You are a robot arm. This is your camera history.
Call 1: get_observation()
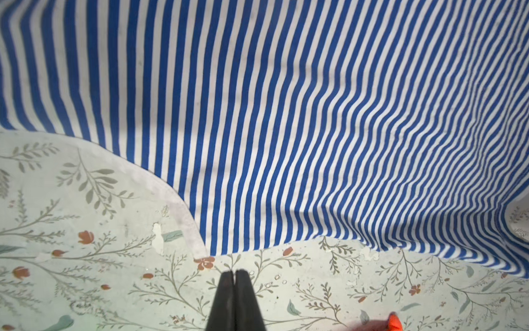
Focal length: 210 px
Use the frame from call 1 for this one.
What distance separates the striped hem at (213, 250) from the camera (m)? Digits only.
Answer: 0.187
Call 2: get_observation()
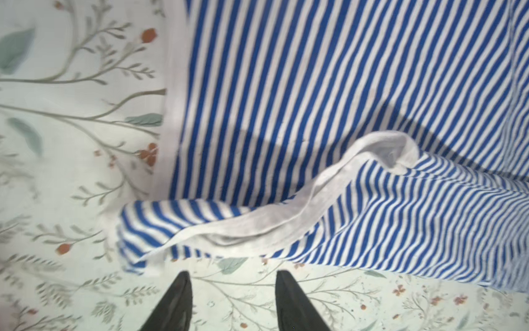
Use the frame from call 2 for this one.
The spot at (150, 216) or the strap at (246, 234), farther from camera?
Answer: strap at (246, 234)
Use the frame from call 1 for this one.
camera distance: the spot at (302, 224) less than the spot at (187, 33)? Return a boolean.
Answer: False
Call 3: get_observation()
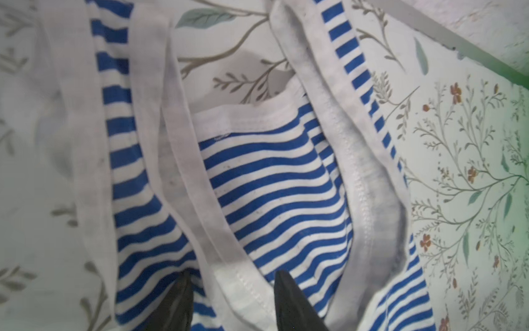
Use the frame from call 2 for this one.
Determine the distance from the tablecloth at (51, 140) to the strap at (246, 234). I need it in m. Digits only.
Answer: 0.136
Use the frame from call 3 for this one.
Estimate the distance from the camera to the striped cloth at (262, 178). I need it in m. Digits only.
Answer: 0.106
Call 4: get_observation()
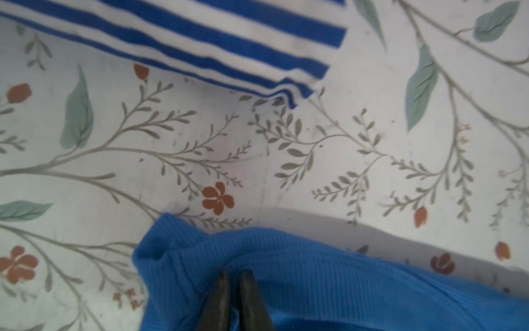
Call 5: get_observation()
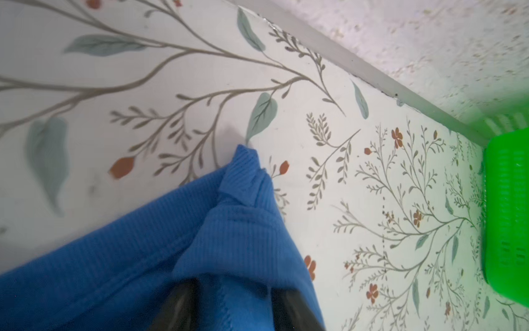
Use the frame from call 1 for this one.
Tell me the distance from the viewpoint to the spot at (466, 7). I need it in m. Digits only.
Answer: 0.185
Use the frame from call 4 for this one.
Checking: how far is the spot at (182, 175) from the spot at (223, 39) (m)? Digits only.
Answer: 0.056
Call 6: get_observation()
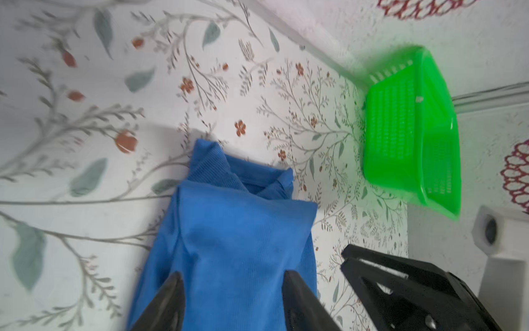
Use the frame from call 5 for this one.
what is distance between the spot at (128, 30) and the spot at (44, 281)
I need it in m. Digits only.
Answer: 0.098
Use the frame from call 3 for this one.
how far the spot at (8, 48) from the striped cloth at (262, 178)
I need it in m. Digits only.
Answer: 0.108
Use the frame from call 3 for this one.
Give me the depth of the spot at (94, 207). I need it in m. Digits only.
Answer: 0.070
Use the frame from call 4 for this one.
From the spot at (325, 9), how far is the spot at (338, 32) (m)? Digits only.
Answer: 0.007
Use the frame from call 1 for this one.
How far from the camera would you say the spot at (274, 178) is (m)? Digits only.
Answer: 0.183
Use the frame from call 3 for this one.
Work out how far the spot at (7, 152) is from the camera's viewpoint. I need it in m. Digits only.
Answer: 0.062
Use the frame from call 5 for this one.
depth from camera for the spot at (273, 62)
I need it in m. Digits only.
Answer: 0.131
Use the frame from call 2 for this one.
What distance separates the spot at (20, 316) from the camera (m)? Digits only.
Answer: 0.140
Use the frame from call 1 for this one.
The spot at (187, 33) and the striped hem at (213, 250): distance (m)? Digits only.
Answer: 0.162
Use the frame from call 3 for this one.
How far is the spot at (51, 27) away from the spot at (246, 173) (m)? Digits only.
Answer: 0.091
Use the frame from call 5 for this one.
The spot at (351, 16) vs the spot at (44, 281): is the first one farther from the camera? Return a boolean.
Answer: True
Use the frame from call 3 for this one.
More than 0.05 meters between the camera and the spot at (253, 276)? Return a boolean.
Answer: True
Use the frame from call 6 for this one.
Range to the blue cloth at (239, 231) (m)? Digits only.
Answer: 0.172
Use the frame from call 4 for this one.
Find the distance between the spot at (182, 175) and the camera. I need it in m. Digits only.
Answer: 0.092
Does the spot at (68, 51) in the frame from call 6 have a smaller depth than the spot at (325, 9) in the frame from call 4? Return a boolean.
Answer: False
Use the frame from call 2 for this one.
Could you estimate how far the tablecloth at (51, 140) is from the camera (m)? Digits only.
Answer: 0.115
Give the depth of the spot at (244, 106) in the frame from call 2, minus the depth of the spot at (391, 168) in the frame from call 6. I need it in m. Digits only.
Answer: -0.248
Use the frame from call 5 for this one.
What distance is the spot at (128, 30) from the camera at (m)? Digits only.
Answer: 0.086
